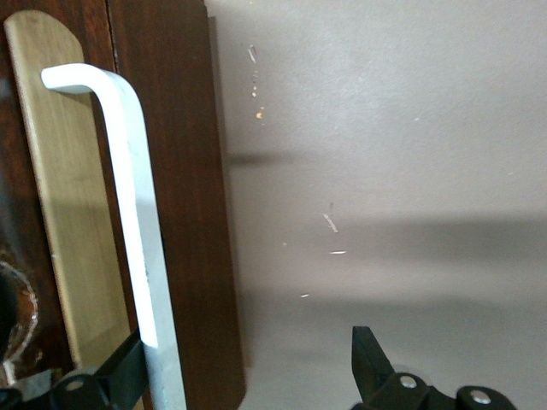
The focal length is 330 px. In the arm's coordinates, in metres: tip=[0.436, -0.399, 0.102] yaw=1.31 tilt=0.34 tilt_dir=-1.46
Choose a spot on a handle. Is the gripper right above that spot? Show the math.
Handle: at (73, 79)
Spot straight below the gripper: (306, 257)
Offset right in the image ≈ -0.054 m
Offset up in the image ≈ 0.118 m
Image right, in the arm's axes = (cos(yaw), sin(yaw)) = (cos(1.31), sin(1.31)) = (0.258, 0.966)
Image up, in the arm's axes = (-sin(yaw), cos(yaw)) = (-0.966, 0.258)
Move = offset right × image right + offset up × image up = -0.054 × (0.258, 0.966) + 0.118 × (-0.966, 0.258) = (-0.128, -0.022) m
Target = tip + move = (0.436, -0.399) + (-0.128, -0.022) = (0.308, -0.421) m
Distance to move = √((-0.128)² + (-0.022)²) = 0.130 m
Lined up (within 0.02 m)? 0.130 ≥ 0.02, so no
